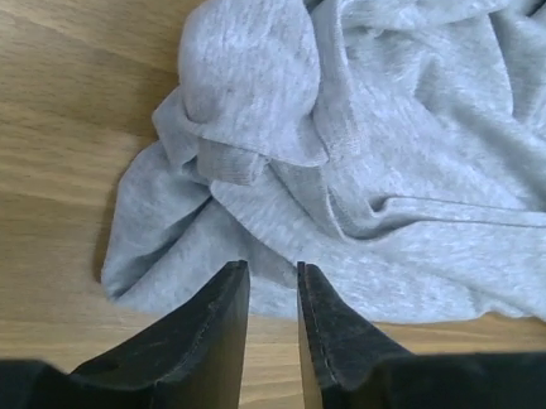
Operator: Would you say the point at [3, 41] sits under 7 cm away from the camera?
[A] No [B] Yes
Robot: [A]
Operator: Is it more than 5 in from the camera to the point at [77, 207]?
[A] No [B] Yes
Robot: [B]
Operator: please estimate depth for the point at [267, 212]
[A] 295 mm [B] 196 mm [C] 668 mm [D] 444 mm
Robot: [B]
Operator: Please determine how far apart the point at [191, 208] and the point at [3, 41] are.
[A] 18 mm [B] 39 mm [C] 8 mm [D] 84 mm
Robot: [D]
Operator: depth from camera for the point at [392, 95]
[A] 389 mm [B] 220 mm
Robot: [B]
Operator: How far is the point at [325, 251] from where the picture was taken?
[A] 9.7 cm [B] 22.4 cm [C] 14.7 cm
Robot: [B]
